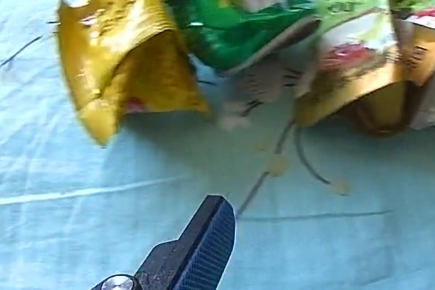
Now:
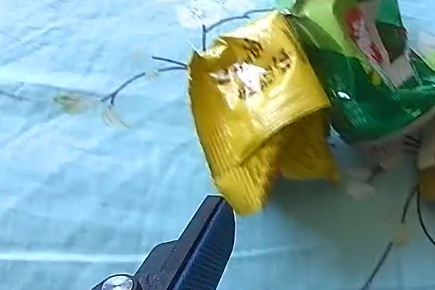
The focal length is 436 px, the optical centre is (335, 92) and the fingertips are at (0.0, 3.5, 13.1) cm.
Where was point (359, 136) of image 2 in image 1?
[223, 65]
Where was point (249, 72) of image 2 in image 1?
[109, 12]
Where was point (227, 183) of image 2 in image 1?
[88, 115]
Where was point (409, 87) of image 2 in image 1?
[270, 12]
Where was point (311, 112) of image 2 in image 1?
[153, 35]
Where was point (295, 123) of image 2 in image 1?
[140, 48]
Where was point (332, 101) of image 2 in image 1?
[183, 29]
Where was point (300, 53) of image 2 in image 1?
out of view
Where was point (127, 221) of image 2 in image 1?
[15, 167]
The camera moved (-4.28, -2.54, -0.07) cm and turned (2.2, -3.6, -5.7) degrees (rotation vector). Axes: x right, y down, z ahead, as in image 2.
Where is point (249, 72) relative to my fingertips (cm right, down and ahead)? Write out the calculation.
Same point in image 1: (109, 12)
Lens distortion: too large to triangulate
Depth ≈ 15.2 cm
Right of the camera = (x - centre x) · depth / focal length = (249 - 335) · 15.2 / 436 = -3.0 cm
Down from the camera = (y - centre y) · depth / focal length = (72 - 92) · 15.2 / 436 = -0.7 cm
From the fingertips = (right, down, depth) - fingertips = (-3.0, -0.7, 15.2) - (0.0, 3.5, 13.1) = (-3.0, -4.2, 2.1) cm
Between the fingers? no
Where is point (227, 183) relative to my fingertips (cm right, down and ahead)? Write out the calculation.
Same point in image 1: (88, 115)
Lens distortion: too large to triangulate
Depth ≈ 13.7 cm
Right of the camera ≈ -3.5 cm
Down from the camera ≈ 3.0 cm
From the fingertips = (right, down, depth) - fingertips = (-3.5, 3.0, 13.7) - (0.0, 3.5, 13.1) = (-3.5, -0.5, 0.6) cm
Between the fingers? maybe
